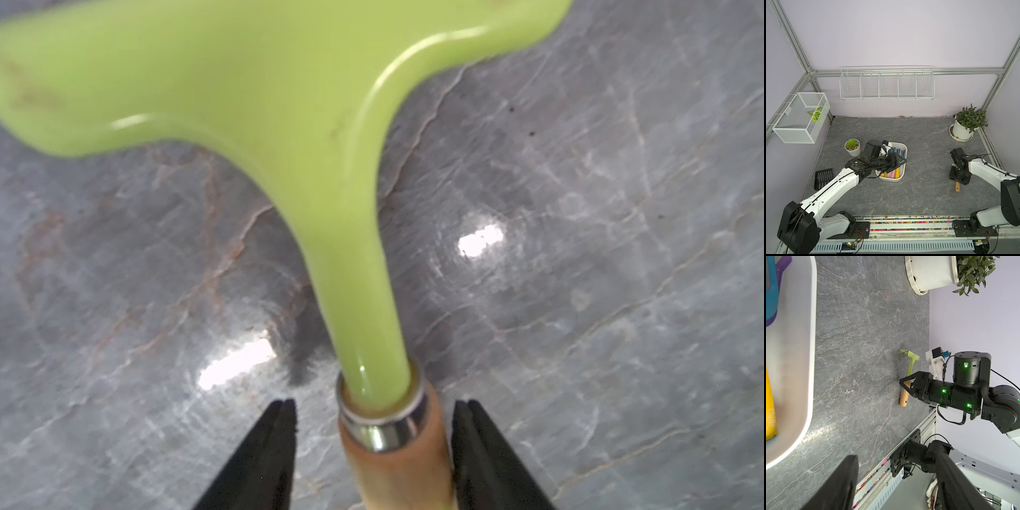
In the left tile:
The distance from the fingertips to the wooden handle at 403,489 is 1.9 centimeters.
